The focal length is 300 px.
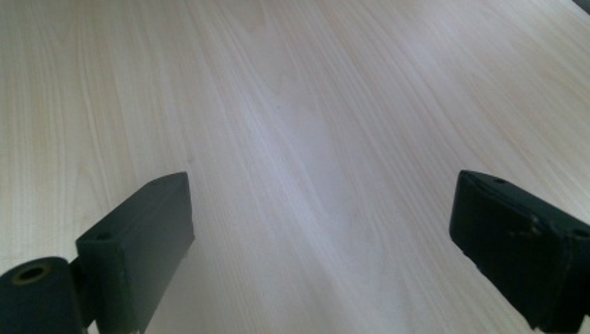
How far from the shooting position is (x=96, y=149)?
23.2 centimetres

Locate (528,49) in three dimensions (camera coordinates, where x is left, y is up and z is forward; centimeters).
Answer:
(-23.1, 11.7, 29.5)

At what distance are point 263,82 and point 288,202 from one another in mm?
112

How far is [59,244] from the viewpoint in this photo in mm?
201

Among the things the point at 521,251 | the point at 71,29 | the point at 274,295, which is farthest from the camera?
the point at 71,29

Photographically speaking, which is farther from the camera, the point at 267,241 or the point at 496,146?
the point at 496,146

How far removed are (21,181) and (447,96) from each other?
1.134ft

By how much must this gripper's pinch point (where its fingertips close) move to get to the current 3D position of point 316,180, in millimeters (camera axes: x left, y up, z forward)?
(-8, -1, 115)

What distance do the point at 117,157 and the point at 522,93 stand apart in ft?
1.145

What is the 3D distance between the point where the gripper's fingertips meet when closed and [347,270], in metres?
0.110

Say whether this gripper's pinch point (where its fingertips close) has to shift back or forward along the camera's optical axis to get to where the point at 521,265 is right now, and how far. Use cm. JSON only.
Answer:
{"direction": "back", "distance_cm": 4.3}

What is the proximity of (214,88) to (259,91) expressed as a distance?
0.126 ft

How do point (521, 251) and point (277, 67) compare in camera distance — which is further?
point (277, 67)

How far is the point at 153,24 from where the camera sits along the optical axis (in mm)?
291

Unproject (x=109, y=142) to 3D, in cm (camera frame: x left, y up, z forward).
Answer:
(14.4, 2.0, 23.4)

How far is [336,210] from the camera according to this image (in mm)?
218

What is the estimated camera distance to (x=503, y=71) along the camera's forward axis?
0.924 ft

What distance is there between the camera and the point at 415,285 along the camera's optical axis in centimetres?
19.8

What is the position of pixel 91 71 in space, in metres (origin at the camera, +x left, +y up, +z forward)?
(0.178, 0.085, 0.264)

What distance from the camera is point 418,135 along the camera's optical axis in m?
0.248

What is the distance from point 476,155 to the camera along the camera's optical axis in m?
0.242

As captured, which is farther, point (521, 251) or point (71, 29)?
point (71, 29)

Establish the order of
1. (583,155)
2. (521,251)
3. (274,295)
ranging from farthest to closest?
1. (583,155)
2. (274,295)
3. (521,251)

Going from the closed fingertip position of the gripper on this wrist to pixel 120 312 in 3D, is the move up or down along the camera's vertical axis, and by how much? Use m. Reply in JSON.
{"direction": "down", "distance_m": 0.023}

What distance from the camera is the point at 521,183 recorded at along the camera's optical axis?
0.233m

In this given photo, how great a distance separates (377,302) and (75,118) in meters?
0.267

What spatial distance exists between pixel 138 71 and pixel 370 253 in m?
0.246
